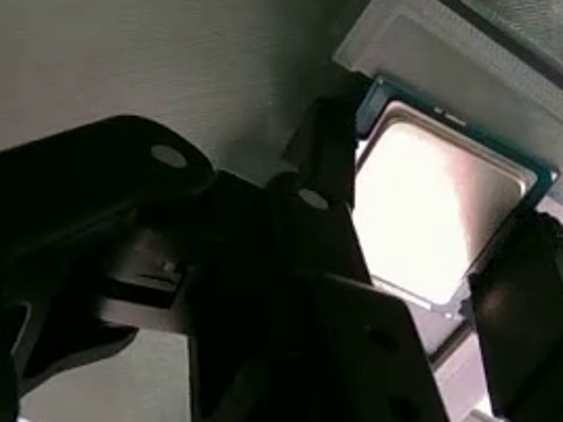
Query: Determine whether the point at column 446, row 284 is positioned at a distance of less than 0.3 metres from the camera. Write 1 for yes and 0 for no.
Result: 1
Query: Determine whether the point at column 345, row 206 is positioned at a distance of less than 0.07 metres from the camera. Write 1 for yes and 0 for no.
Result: 0
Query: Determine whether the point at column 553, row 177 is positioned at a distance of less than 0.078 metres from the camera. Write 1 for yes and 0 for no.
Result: 0
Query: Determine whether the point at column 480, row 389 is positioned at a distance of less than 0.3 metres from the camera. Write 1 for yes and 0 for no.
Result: 1
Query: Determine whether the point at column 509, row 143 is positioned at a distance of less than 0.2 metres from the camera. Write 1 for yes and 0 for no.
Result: 1
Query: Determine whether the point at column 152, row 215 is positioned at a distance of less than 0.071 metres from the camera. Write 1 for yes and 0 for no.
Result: 0
